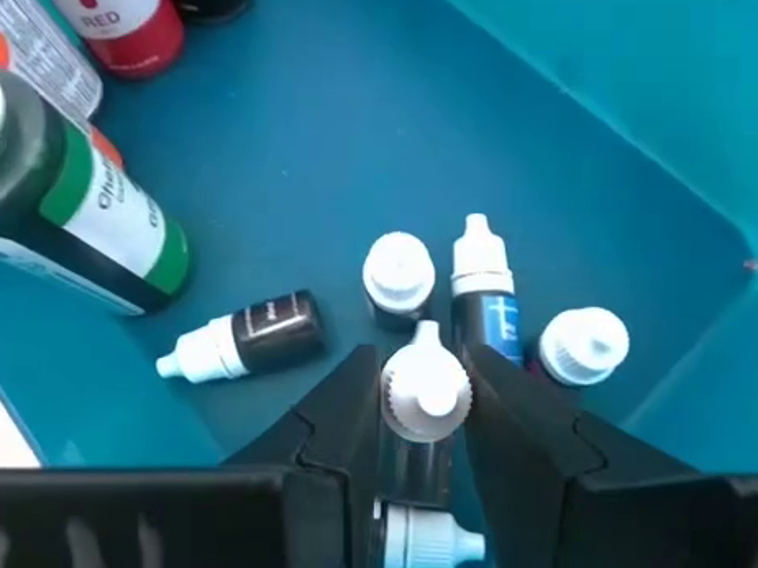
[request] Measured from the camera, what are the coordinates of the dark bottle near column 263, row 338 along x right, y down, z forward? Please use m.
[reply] (-0.031, 0.017, 0.147)
